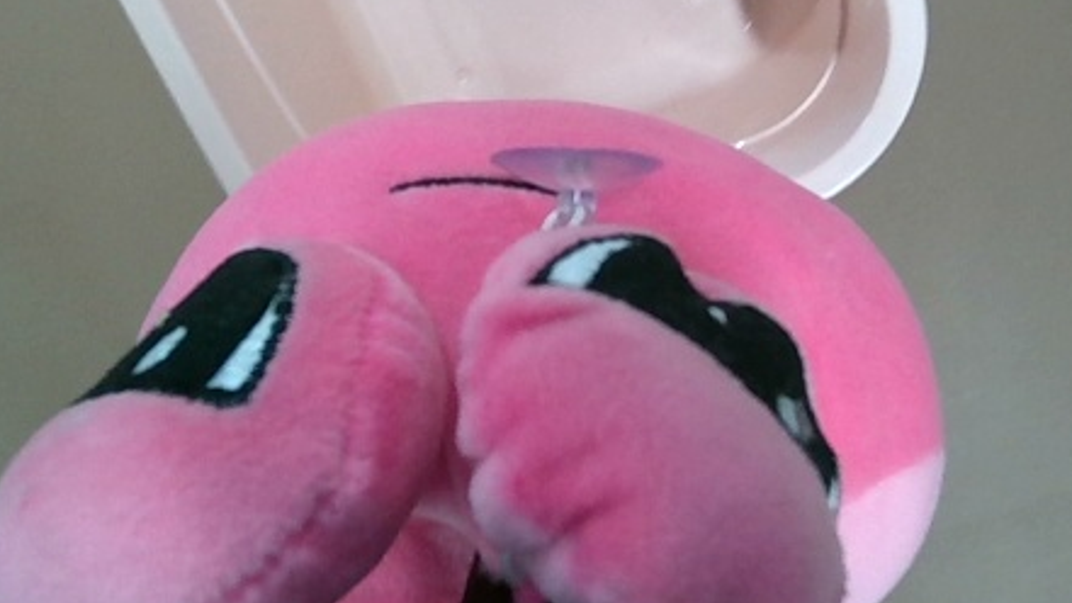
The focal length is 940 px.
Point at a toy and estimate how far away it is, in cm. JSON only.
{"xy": [557, 368], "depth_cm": 10.6}
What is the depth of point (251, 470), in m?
0.10
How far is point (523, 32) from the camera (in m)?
0.41
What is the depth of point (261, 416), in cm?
10.7
